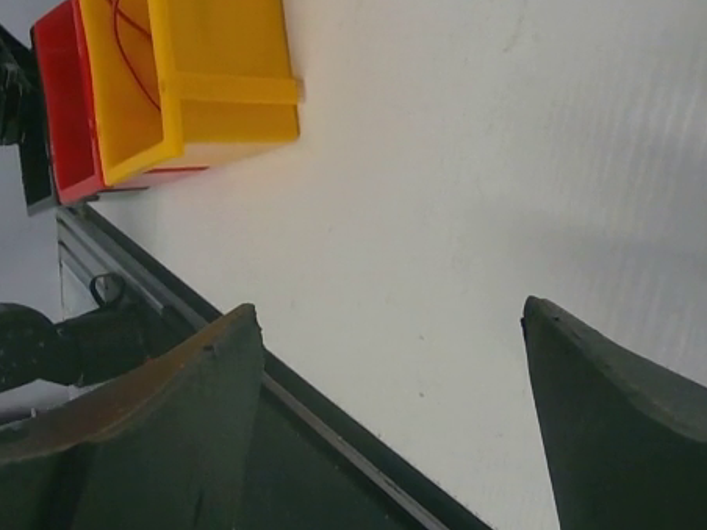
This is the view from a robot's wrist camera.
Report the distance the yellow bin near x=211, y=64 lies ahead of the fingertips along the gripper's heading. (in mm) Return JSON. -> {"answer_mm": 186}
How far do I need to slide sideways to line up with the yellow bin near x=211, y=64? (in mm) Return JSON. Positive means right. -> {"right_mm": -95}
